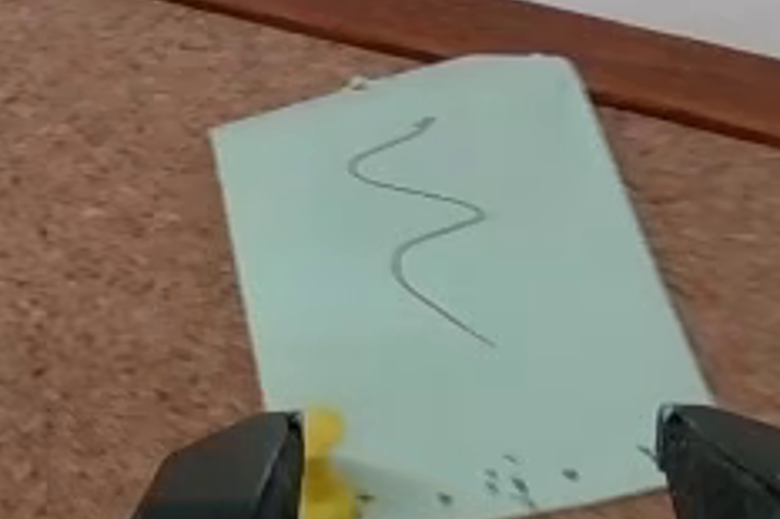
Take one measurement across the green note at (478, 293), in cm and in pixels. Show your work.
Actual size ~ 5.3 cm
Edges: (253, 344), (652, 254)
Size in pixels = sqrt((652 - 253)**2 + (344 - 254)**2) = 409 px
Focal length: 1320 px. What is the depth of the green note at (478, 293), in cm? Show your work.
Depth = focal length * actual size / size in pixels = 1320 * 5.3 / 409 = 17.1 cm
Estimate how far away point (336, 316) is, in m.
0.16
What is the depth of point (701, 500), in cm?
9.3
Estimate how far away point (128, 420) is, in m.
0.15
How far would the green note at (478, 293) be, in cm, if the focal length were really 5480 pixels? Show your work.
Depth = focal length * actual size / size in pixels = 5480 * 5.3 / 409 = 71.0 cm
